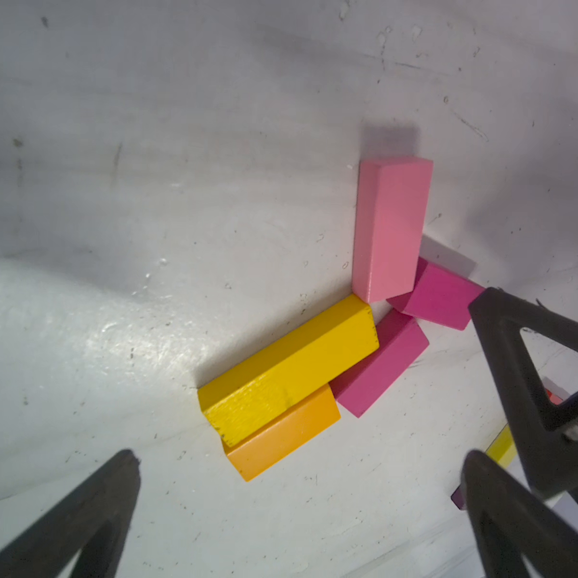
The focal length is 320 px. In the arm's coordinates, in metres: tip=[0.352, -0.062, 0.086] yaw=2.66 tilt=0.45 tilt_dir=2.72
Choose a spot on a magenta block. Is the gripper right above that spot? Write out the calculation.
Magenta block: at (364, 382)
Going straight down, the gripper lands at: (241, 340)
Offset right in the picture ≈ 0.063 m
Offset up in the picture ≈ -0.036 m
Picture right, in the arm's axes = (cos(yaw), sin(yaw)) = (cos(2.66), sin(2.66)) = (-0.886, 0.463)
Picture up, in the arm's axes = (-sin(yaw), cos(yaw)) = (-0.463, -0.886)
Move = offset right × picture right + offset up × picture up = 0.063 × (-0.886, 0.463) + (-0.036) × (-0.463, -0.886) = (-0.039, 0.061) m
New position = tip + move = (0.352, -0.062) + (-0.039, 0.061) = (0.313, -0.001) m
Length of the move = √((-0.039)² + 0.061²) = 0.072 m
Lined up (within 0.02 m)? 0.072 ≥ 0.02, so no
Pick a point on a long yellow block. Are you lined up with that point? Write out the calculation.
Long yellow block: at (287, 370)
Going straight down, the gripper lands at: (241, 340)
Offset right in the picture ≈ 0.016 m
Offset up in the picture ≈ -0.012 m
Picture right, in the arm's axes = (cos(yaw), sin(yaw)) = (cos(2.66), sin(2.66)) = (-0.886, 0.463)
Picture up, in the arm's axes = (-sin(yaw), cos(yaw)) = (-0.463, -0.886)
Move = offset right × picture right + offset up × picture up = 0.016 × (-0.886, 0.463) + (-0.012) × (-0.463, -0.886) = (-0.009, 0.018) m
New position = tip + move = (0.352, -0.062) + (-0.009, 0.018) = (0.343, -0.044) m
Length of the move = √((-0.009)² + 0.018²) = 0.02012 m
Lined up (within 0.02 m)? 0.02012 ≥ 0.02, so no
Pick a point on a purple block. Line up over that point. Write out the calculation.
Purple block: at (441, 295)
Going straight down, the gripper lands at: (241, 340)
Offset right in the picture ≈ 0.106 m
Offset up in the picture ≈ 0.006 m
Picture right, in the arm's axes = (cos(yaw), sin(yaw)) = (cos(2.66), sin(2.66)) = (-0.886, 0.463)
Picture up, in the arm's axes = (-sin(yaw), cos(yaw)) = (-0.463, -0.886)
Move = offset right × picture right + offset up × picture up = 0.106 × (-0.886, 0.463) + 0.006 × (-0.463, -0.886) = (-0.097, 0.044) m
New position = tip + move = (0.352, -0.062) + (-0.097, 0.044) = (0.255, -0.018) m
Length of the move = √((-0.097)² + 0.044²) = 0.107 m
Lined up already (within 0.02 m)? 0.107 ≥ 0.02, so no
